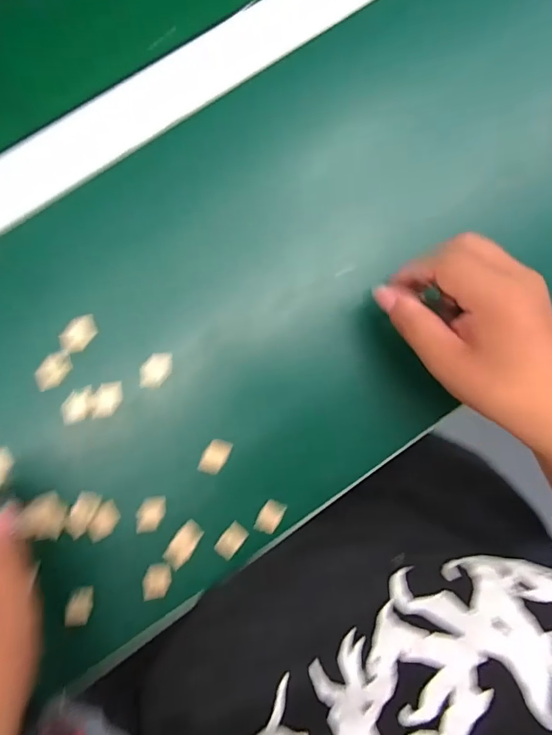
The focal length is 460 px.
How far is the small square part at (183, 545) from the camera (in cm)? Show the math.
Opposite edges: (197, 524), (169, 565)
Physical size ≈ 3.7 cm
Apparent size = √((197 − 169)² + (565 − 524)²) = 50 px
Depth = focal length × physical size / apparent size = 460 × 3.7 / 50 = 34.0 cm
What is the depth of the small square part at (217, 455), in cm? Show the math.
Opposite edges: (221, 440), (209, 474)
Physical size ≈ 2.7 cm
Apparent size = √((221 − 209)² + (474 − 440)²) = 36 px
Depth = focal length × physical size / apparent size = 460 × 2.7 / 36 = 34.5 cm
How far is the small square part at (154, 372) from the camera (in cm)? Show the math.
Opposite edges: (156, 353), (156, 387)
Physical size ≈ 2.5 cm
Apparent size = 387 − 353 = 34 px
Depth = focal length × physical size / apparent size = 460 × 2.5 / 34 = 33.8 cm
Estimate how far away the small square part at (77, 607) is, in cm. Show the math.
Opposite edges: (79, 588), (79, 626)
Physical size ≈ 2.8 cm
Apparent size = 626 − 588 = 38 px
Depth = focal length × physical size / apparent size = 460 × 2.8 / 38 = 33.9 cm
